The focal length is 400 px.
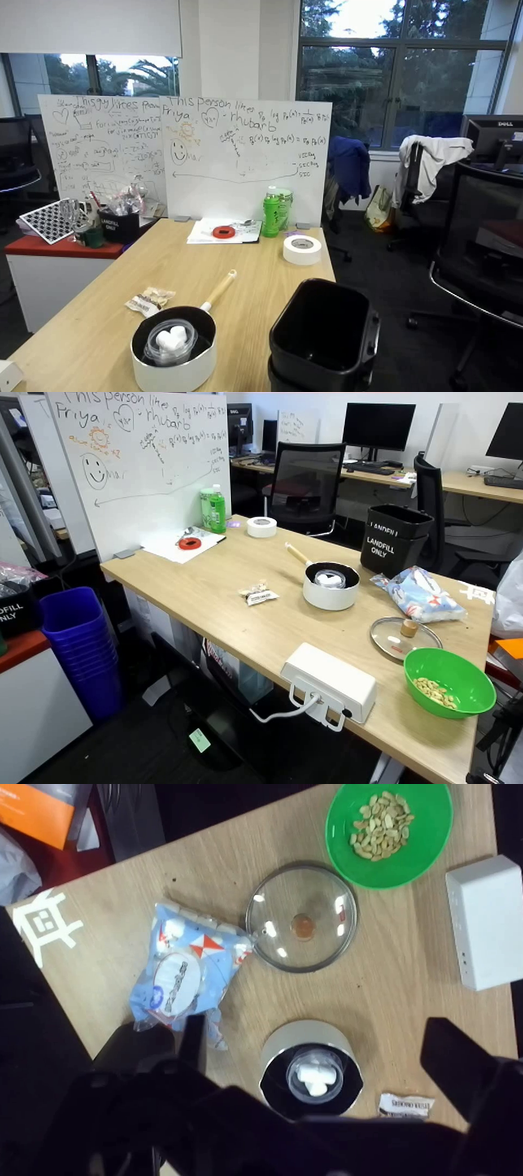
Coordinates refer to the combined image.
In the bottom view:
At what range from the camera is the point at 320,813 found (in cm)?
57.8

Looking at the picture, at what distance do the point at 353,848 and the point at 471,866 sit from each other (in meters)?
0.170

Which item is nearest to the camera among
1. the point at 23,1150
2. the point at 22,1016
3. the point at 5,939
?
the point at 5,939

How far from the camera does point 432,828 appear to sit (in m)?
0.533

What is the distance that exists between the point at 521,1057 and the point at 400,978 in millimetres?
1275

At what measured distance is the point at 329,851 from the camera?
52.9cm

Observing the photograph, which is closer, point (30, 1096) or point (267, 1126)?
point (267, 1126)

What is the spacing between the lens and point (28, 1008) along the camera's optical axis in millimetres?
1496

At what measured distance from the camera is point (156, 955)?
2.001 feet

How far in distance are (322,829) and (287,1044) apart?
1.079 feet

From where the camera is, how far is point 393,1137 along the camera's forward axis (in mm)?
91

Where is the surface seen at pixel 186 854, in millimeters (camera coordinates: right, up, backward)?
(-112, 188, -595)

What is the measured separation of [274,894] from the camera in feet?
2.037

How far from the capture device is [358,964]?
671mm

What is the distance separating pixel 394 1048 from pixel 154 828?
0.916m

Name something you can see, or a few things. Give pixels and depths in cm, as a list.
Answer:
- blue marshmallow bag [195,963]: 59.8 cm

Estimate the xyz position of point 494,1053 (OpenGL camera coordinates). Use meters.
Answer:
(0.418, -0.132, -0.737)

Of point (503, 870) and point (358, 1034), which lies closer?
point (503, 870)
